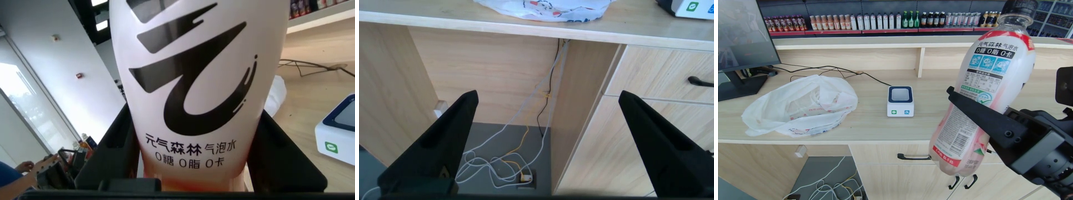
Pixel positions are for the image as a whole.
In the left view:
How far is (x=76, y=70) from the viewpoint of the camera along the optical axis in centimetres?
293.6

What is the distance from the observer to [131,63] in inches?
2.40

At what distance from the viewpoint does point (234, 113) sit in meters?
0.066

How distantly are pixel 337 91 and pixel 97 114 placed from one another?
330.6 cm

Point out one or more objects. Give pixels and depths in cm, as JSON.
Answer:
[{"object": "bottle", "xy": [197, 95], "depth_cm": 6.1}]

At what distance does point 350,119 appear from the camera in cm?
28.9

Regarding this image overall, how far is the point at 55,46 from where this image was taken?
2780mm

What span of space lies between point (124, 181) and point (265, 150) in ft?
0.193

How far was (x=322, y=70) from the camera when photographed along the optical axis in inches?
23.77

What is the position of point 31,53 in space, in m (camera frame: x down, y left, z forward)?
(-0.709, 2.216, 2.750)

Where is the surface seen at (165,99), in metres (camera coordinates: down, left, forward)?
(0.000, 0.004, 0.063)

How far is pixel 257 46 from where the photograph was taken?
2.18 inches

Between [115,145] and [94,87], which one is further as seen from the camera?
[94,87]

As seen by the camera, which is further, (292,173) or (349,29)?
(349,29)

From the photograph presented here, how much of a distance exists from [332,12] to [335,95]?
9.17 inches

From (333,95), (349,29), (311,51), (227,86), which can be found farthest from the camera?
(311,51)

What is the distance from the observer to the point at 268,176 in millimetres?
70

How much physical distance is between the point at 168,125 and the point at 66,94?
3466 mm
